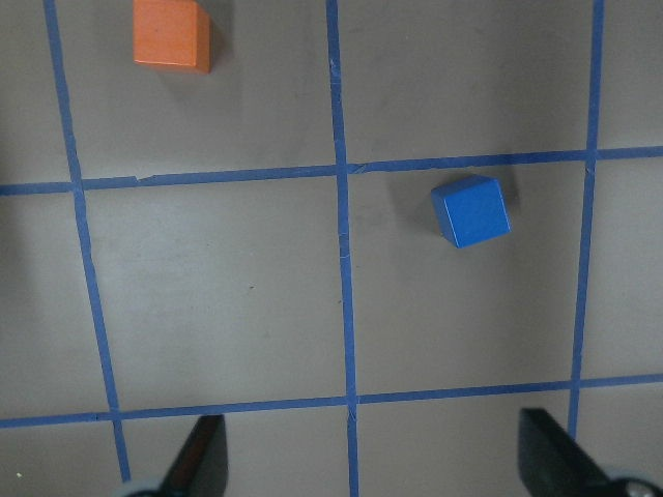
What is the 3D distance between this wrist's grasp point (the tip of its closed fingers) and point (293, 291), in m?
0.322

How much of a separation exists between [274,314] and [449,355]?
0.187 m

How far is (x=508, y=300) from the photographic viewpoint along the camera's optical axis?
19.27 inches

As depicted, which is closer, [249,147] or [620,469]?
[249,147]

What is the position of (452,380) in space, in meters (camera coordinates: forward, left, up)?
(0.508, -0.126, -0.138)

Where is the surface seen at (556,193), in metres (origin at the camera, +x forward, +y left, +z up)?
(0.465, -0.217, 0.055)

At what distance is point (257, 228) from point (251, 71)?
0.142 meters

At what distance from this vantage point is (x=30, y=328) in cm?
47.6

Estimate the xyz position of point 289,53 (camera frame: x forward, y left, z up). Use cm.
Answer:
(42.6, 3.8, 17.5)

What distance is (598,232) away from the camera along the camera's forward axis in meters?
0.476

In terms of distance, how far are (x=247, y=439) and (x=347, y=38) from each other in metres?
0.415

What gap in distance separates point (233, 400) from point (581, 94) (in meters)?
0.454

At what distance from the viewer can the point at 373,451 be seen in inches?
20.69

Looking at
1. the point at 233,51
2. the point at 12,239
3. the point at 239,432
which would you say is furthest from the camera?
the point at 239,432

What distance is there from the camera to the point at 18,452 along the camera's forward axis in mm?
506

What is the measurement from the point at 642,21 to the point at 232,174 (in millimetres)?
397

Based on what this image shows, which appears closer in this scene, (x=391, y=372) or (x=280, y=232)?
(x=280, y=232)

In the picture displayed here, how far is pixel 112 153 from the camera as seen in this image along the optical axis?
1.449ft

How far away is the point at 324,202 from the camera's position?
0.459 m

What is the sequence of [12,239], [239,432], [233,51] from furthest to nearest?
[239,432]
[12,239]
[233,51]

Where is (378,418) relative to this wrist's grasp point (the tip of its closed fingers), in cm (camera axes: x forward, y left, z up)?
(35.5, -3.7, -12.3)

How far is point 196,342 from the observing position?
1.598 feet

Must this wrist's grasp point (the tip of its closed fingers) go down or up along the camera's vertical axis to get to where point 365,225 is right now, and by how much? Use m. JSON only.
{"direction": "up", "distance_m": 0.082}

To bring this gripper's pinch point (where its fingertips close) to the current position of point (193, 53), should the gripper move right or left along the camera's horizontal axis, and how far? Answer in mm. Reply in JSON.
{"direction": "left", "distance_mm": 122}

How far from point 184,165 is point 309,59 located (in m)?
0.149

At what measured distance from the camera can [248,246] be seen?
0.466 metres

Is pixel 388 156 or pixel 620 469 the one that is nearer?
pixel 388 156
